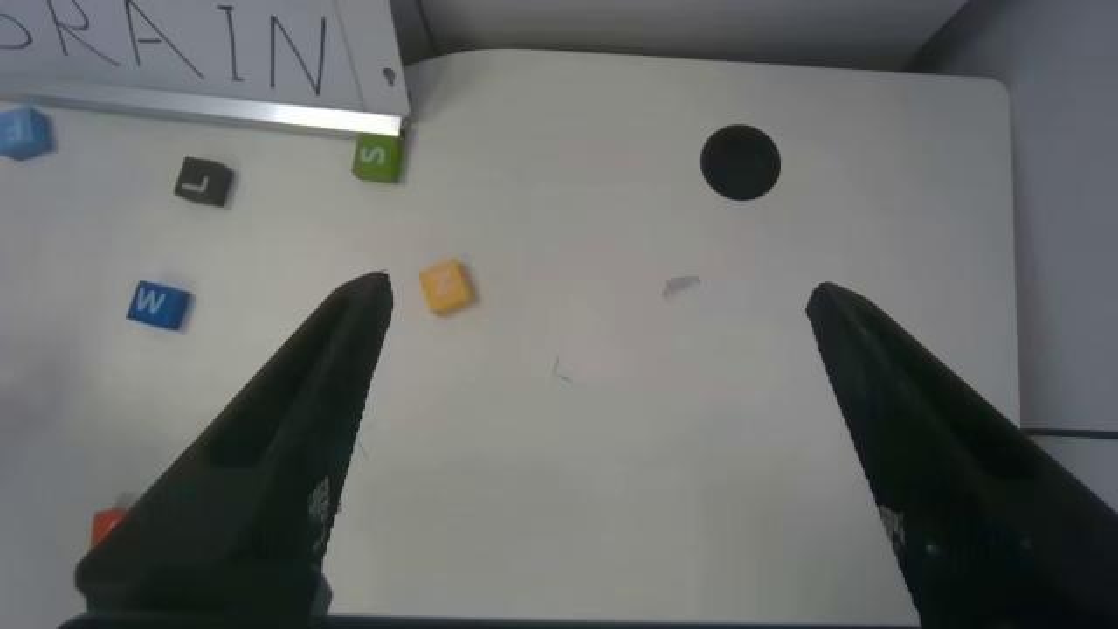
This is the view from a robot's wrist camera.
With x set to the green block at (x=378, y=156)'s center column, would img[:, :x] contain the light blue block at (x=28, y=119)'s center?
Yes
If the aim is to nudge the green block at (x=378, y=156) so it ends up further from the light blue block at (x=28, y=119), should the gripper contact the green block at (x=378, y=156) on its right or left side from the camera's perspective?
Left
